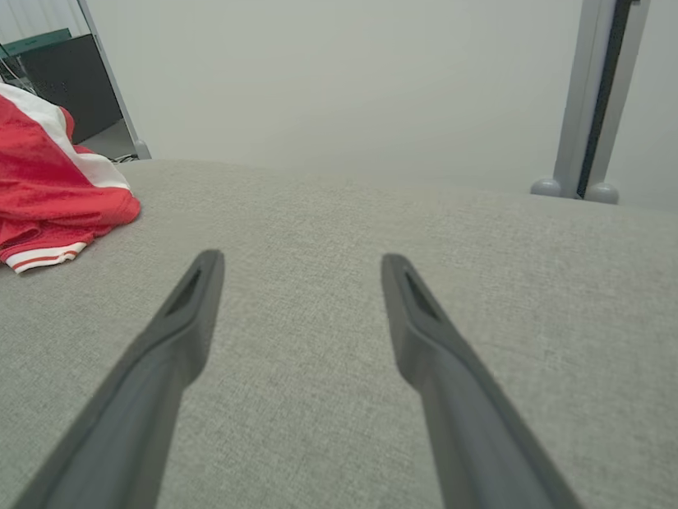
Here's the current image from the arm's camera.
Depth of the garment seen at <13, 179> from the viewer?
(A) 145 mm (B) 312 mm
Answer:
(B) 312 mm
Depth of the point at <88, 187> from the viewer?
(A) 363 mm (B) 235 mm (C) 561 mm
Answer:
(A) 363 mm
Depth of the point at <208, 306> from the viewer?
(A) 40 mm (B) 88 mm
Answer:
(B) 88 mm
